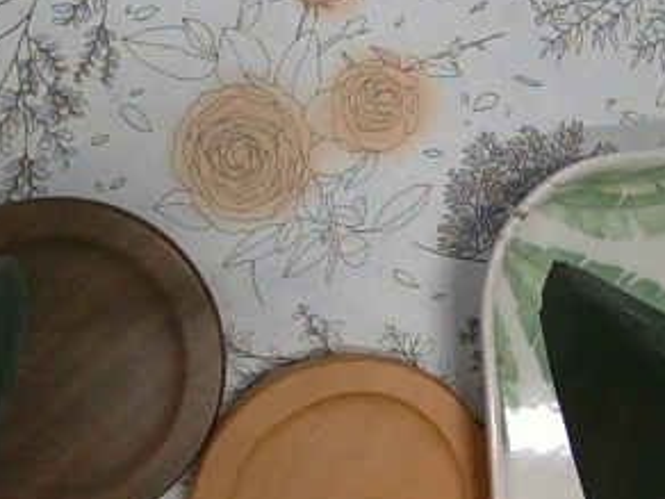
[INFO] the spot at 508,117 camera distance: 10.4 inches
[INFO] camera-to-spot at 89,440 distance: 9.3 inches
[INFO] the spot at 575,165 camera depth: 9.9 inches
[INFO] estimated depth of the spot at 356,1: 9.9 inches
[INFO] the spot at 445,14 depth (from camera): 10.1 inches
